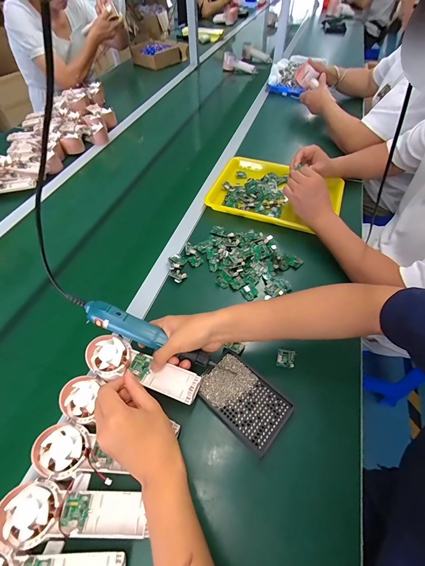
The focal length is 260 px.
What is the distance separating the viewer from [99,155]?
37.54 inches

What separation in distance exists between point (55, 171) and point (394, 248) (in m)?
0.99

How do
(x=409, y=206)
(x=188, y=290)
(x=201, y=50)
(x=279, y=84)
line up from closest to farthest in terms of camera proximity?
1. (x=188, y=290)
2. (x=409, y=206)
3. (x=279, y=84)
4. (x=201, y=50)

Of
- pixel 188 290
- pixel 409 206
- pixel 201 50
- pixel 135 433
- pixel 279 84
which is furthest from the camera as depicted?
pixel 201 50

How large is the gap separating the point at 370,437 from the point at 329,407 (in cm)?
68.0

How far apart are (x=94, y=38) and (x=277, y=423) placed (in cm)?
146.9

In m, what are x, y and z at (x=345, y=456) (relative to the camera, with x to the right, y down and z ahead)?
(0.192, 0.250, 0.381)

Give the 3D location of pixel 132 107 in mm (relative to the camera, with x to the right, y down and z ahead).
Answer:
(-463, -1018, 1529)

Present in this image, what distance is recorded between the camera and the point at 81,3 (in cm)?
115.5

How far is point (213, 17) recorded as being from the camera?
72.55 inches

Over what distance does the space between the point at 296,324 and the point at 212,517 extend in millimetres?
273

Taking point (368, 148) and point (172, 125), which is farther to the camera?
point (172, 125)

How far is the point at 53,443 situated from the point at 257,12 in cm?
277.0

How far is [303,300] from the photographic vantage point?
1.220 feet

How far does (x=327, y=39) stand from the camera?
180.1 cm

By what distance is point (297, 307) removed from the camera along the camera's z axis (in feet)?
1.21

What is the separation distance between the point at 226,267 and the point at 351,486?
1.339 ft

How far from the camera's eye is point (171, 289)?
55.3 centimetres

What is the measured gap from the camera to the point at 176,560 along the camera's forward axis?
0.799 ft

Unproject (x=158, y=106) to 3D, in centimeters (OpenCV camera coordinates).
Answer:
(-27.1, -89.1, 133.1)

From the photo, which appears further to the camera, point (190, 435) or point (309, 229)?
point (309, 229)

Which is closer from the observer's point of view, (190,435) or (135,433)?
(135,433)

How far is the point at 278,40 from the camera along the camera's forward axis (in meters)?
1.13
